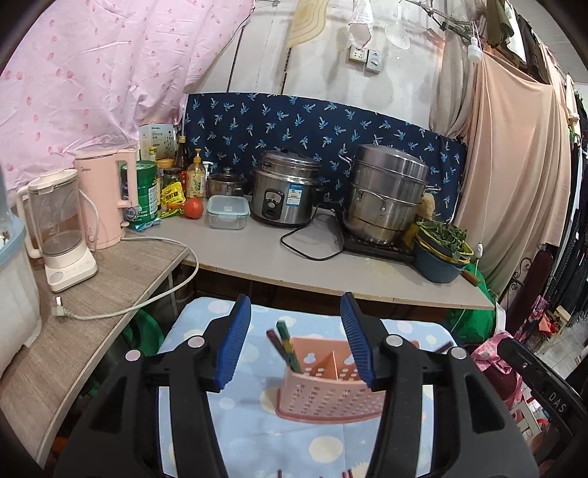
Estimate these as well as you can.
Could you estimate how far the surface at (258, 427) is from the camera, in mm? About 246 mm.
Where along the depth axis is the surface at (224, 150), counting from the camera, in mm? Around 1027 mm.
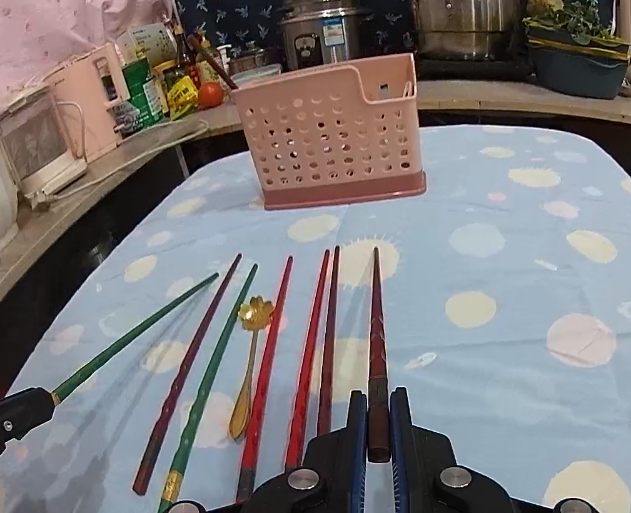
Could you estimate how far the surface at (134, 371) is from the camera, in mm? About 279 mm.
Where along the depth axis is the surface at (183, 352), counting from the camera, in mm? Around 284 mm.
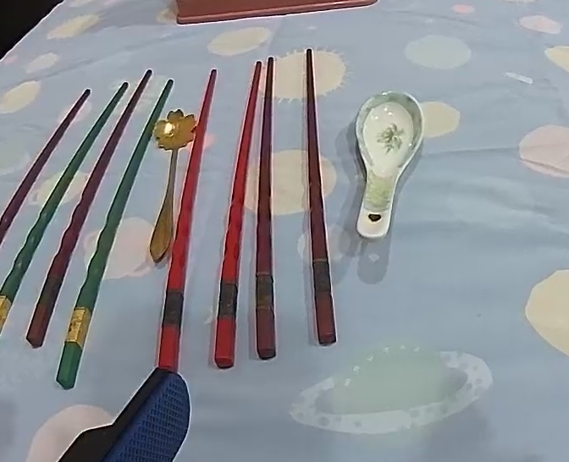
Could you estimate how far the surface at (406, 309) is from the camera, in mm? About 213 mm.
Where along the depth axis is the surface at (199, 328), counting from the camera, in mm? Around 224 mm.
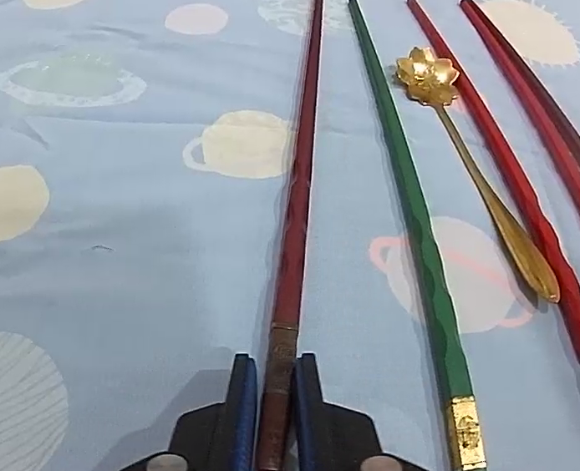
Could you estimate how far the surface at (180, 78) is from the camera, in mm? About 197 mm.
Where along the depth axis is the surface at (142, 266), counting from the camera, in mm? Around 145 mm.
